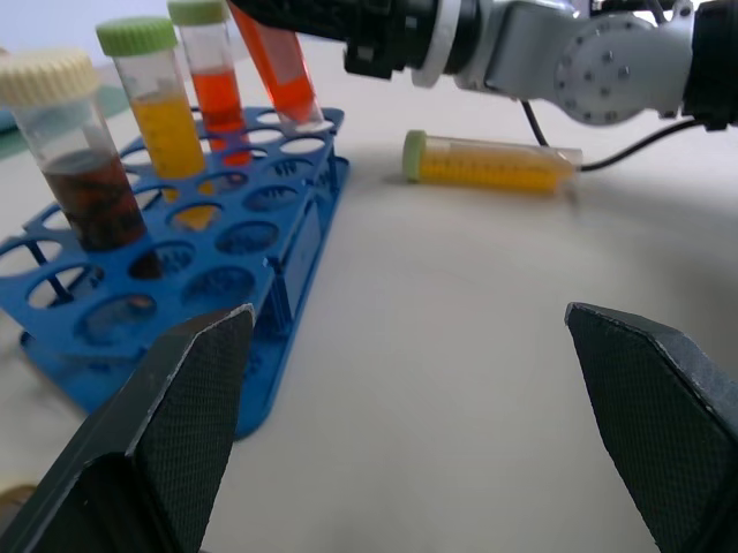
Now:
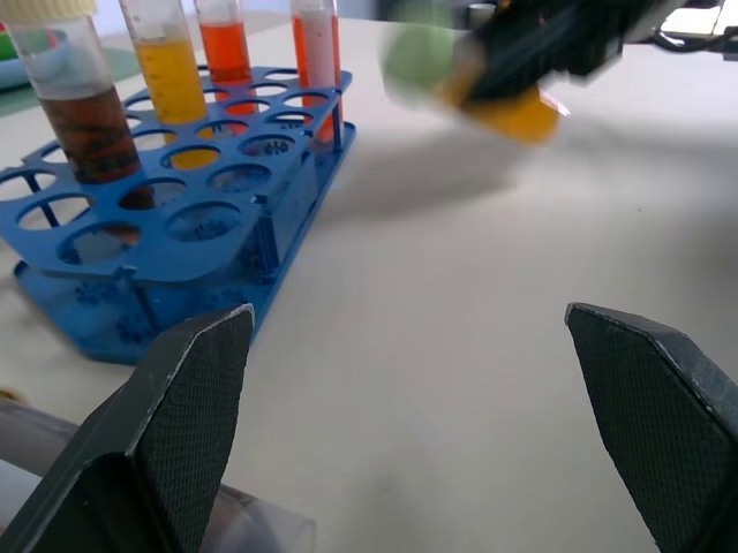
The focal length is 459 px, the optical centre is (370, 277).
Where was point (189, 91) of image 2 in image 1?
[186, 144]
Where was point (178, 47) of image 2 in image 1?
[173, 102]
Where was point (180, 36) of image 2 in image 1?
[174, 89]
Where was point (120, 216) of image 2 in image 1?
[132, 287]
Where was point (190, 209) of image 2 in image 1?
[203, 275]
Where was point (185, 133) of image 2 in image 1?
[185, 188]
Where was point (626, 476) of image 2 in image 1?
on the gripper
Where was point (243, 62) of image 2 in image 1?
[235, 105]
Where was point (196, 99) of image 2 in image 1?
[193, 151]
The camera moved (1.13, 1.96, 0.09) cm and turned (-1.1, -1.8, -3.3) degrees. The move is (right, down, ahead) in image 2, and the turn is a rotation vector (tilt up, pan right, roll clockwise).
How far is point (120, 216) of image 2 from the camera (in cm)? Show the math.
In image 1: (132, 287)
Lens distortion: small
Without the rotation = (132, 287) rotated by (1.1, 1.8, 3.3) degrees = (150, 265)
Shift in y = 265 - 216 = 49 px
Pixels from centre = 265 - 277 = -12 px
Depth = (focal length * move down - pixels from centre * move ahead) / shift = (459 * 1.96 - (-12) * 0.09) / 49 = (899.64 - (-1.08)) / 49 = 900.72 / 49 = 18.4 cm
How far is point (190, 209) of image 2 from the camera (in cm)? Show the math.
In image 1: (203, 275)
Lens distortion: small
Without the rotation = (203, 275) rotated by (1.1, 1.8, 3.3) degrees = (220, 257)
Shift in y = 257 - 209 = 48 px
Pixels from centre = 257 - 277 = -20 px
Depth = (focal length * move down - pixels from centre * move ahead) / shift = (459 * 1.96 - (-20) * 0.09) / 48 = (899.64 - (-1.8)) / 48 = 901.44 / 48 = 18.8 cm
